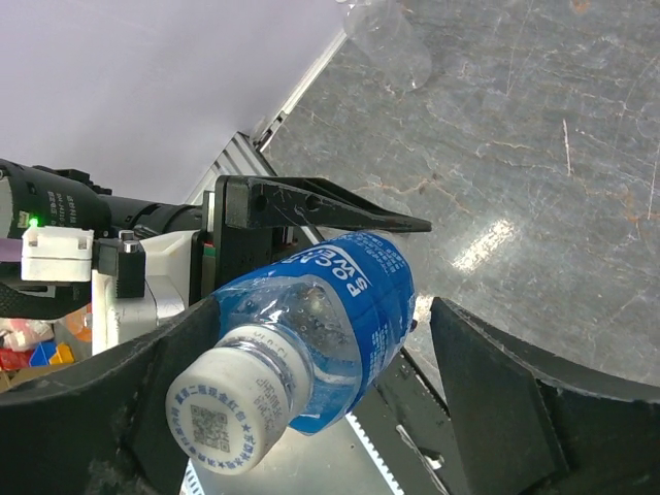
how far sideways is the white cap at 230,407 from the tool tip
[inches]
Probably 0.8 inches left.

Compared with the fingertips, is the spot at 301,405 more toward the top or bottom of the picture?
The spot at 301,405 is nearer the bottom of the picture than the fingertips.

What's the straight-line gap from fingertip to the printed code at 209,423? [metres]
About 0.063 metres from the printed code at 209,423.

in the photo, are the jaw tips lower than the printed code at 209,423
No.

